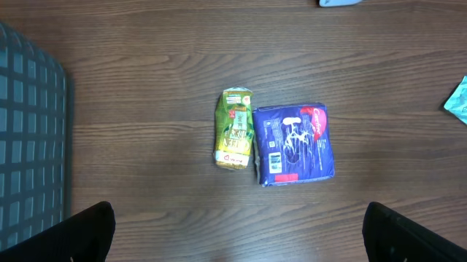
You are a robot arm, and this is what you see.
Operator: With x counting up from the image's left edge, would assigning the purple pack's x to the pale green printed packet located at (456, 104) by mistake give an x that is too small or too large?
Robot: too small
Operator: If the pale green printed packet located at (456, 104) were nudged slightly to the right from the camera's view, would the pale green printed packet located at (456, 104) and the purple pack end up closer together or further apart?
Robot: further apart
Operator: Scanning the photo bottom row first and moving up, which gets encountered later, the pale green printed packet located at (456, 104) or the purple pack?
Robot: the pale green printed packet
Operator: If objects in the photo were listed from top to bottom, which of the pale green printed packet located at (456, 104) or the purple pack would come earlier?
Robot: the pale green printed packet
